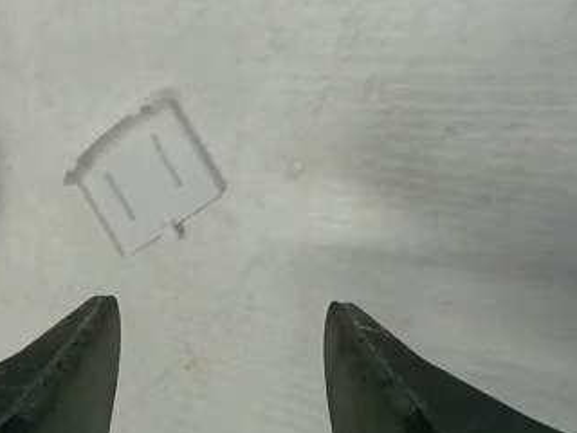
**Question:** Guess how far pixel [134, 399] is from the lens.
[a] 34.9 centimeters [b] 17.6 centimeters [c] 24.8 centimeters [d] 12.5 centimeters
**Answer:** c

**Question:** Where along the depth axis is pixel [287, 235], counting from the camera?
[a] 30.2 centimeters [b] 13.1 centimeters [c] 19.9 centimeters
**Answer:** c

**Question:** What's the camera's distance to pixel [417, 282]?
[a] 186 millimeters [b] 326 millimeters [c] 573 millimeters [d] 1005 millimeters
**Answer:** a

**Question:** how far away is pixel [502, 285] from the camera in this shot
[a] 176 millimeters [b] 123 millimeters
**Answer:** a

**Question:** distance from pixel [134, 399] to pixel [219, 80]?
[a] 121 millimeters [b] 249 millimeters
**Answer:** a

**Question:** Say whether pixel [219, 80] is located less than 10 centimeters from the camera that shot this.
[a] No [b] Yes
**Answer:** a

